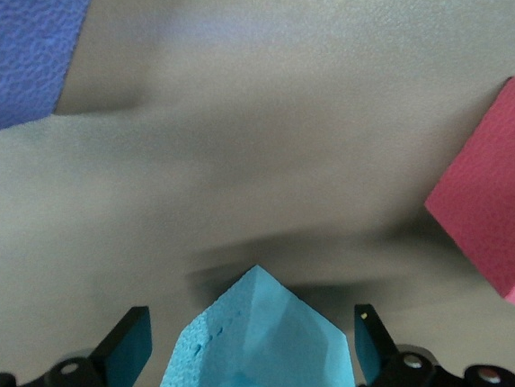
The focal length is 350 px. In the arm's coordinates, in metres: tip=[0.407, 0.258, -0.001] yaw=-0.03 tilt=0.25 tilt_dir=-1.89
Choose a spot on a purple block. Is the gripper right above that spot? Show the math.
Purple block: pixel (22, 39)
Going straight down, the gripper lands at: (254, 305)
Offset right in the image ≈ -0.064 m
Offset up in the image ≈ 0.119 m
Image right, in the arm's axes = (cos(yaw), sin(yaw)) = (cos(-0.03), sin(-0.03)) = (1.000, -0.030)
Image up, in the arm's axes = (-sin(yaw), cos(yaw)) = (0.030, 1.000)
Move = offset right × image right + offset up × image up = -0.064 × (1.000, -0.030) + 0.119 × (0.030, 1.000) = (-0.060, 0.121) m
Goal = tip + move = (0.407, 0.258) + (-0.060, 0.121) = (0.347, 0.379) m
Distance to move = √((-0.060)² + 0.121²) = 0.135 m
Lined up (within 0.02 m)? 0.135 ≥ 0.02, so no
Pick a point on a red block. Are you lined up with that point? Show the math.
Red block: pixel (508, 210)
Going straight down, the gripper lands at: (254, 305)
Offset right in the image ≈ 0.083 m
Offset up in the image ≈ 0.070 m
Image right, in the arm's axes = (cos(yaw), sin(yaw)) = (cos(-0.03), sin(-0.03)) = (1.000, -0.030)
Image up, in the arm's axes = (-sin(yaw), cos(yaw)) = (0.030, 1.000)
Move = offset right × image right + offset up × image up = 0.083 × (1.000, -0.030) + 0.070 × (0.030, 1.000) = (0.085, 0.068) m
Goal = tip + move = (0.407, 0.258) + (0.085, 0.068) = (0.492, 0.326) m
Distance to move = √(0.085² + 0.068²) = 0.109 m
Lined up (within 0.02 m)? 0.109 ≥ 0.02, so no
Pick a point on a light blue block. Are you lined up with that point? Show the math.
Light blue block: pixel (257, 345)
Going straight down, the gripper lands at: (254, 305)
Offset right in the image ≈ 0.007 m
Offset up in the image ≈ 0.023 m (measured in the arm's xy plane; from this camera angle, the point appears below the landing spot)
Image right, in the arm's axes = (cos(yaw), sin(yaw)) = (cos(-0.03), sin(-0.03)) = (1.000, -0.030)
Image up, in the arm's axes = (-sin(yaw), cos(yaw)) = (0.030, 1.000)
Move = offset right × image right + offset up × image up = 0.007 × (1.000, -0.030) + 0.023 × (0.030, 1.000) = (0.008, 0.023) m
Goal = tip + move = (0.407, 0.258) + (0.008, 0.023) = (0.415, 0.281) m
Distance to move = √(0.008² + 0.023²) = 0.024 m
Lined up (within 0.02 m)? 0.024 ≥ 0.02, so no
